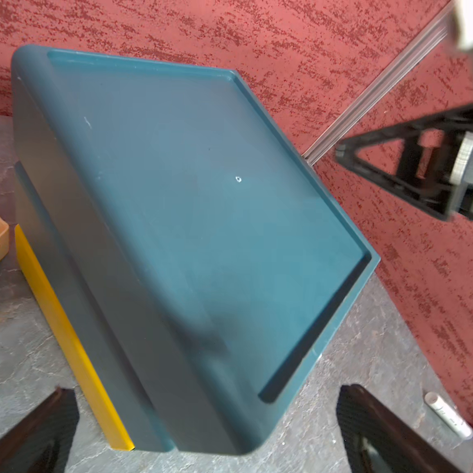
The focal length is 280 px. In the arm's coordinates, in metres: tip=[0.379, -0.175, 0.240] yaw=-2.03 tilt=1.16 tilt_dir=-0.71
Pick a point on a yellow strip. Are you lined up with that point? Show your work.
Yellow strip: at (114, 430)
Where the gripper would land if lowered straight down: (87, 437)
Error right in the image: about 0.011 m
Error up in the image: about 0.002 m
Image right, in the arm's axes = (cos(yaw), sin(yaw)) = (cos(-2.03), sin(-2.03)) = (-0.443, -0.896)
Image up, in the arm's axes = (-sin(yaw), cos(yaw)) = (0.896, -0.443)
Move = error right * image right + error up * image up = 0.011 * (-0.443, -0.896) + 0.002 * (0.896, -0.443) = (-0.003, -0.011) m
Target = tip + move = (0.379, -0.175) + (-0.003, -0.011) = (0.376, -0.186) m
Length of the move = sqrt((-0.003)^2 + (-0.011)^2) = 0.011 m
Lined up (within 0.02 m)? 0.011 < 0.02, so yes
